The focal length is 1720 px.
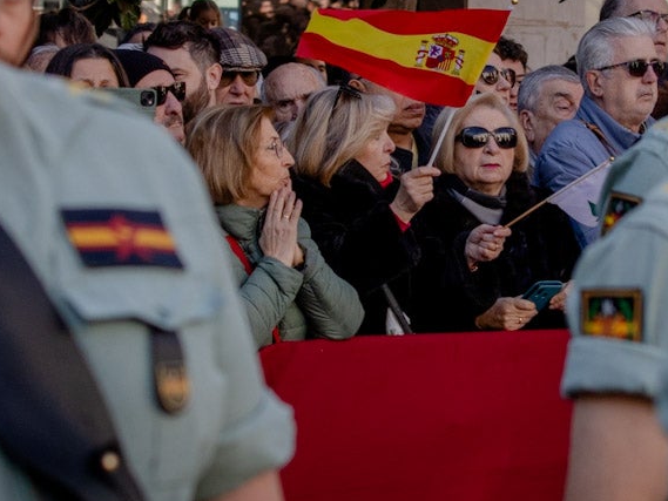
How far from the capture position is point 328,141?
22.2 ft

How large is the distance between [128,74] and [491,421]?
270cm

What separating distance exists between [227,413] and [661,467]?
2.68 feet

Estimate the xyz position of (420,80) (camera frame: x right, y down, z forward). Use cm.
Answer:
(37, -72, 726)

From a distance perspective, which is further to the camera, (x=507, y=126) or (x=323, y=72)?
(x=323, y=72)

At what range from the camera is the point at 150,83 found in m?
7.29

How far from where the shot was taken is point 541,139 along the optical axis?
26.3 feet

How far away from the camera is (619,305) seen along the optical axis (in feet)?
9.14

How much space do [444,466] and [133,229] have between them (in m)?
3.24

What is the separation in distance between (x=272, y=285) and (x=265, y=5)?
9.75 metres

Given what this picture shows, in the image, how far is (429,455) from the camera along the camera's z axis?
17.2 ft

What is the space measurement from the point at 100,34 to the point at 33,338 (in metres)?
5.95

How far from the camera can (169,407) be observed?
2.03m

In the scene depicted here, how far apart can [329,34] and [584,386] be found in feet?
16.4

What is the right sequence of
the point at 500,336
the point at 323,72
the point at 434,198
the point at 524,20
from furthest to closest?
the point at 524,20 → the point at 323,72 → the point at 434,198 → the point at 500,336

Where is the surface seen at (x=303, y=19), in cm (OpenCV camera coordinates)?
(-26, -193, 1433)

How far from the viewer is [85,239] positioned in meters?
2.07

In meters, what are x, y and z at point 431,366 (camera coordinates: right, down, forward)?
(0.32, 0.38, 5.64)

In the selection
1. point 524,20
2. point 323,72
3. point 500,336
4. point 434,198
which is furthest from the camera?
point 524,20

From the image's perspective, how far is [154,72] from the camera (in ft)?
24.2

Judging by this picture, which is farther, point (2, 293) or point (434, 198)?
point (434, 198)

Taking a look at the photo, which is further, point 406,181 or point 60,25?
point 60,25

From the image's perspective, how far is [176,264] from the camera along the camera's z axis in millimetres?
2113
